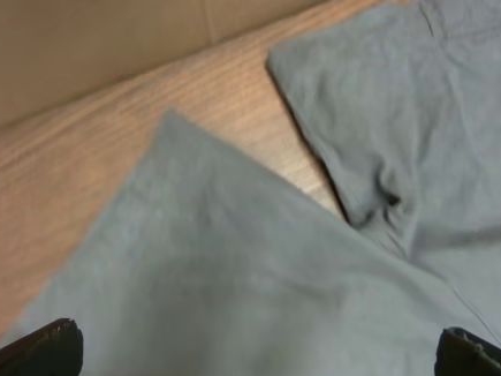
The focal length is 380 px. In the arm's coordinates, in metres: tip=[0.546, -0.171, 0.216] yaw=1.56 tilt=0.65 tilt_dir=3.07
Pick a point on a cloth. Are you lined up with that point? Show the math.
Cloth: at (253, 307)
Spot straight below the gripper: (248, 299)
Gap right in the picture ~ 0.005 m
Gap up in the picture ~ -0.007 m
Picture right, in the arm's axes = (cos(yaw), sin(yaw)) = (cos(1.56), sin(1.56)) = (0.011, 1.000)
Picture up, in the arm's axes = (-sin(yaw), cos(yaw)) = (-1.000, 0.011)
Move = gap right * picture right + gap up * picture up = 0.005 * (0.011, 1.000) + (-0.007) * (-1.000, 0.011) = (0.007, 0.005) m
Goal = tip + move = (0.546, -0.171) + (0.007, 0.005) = (0.553, -0.166) m
Distance to move = sqrt(0.007**2 + 0.005**2) = 0.009 m
Lined up (within 0.02 m)? 0.009 < 0.02, so yes
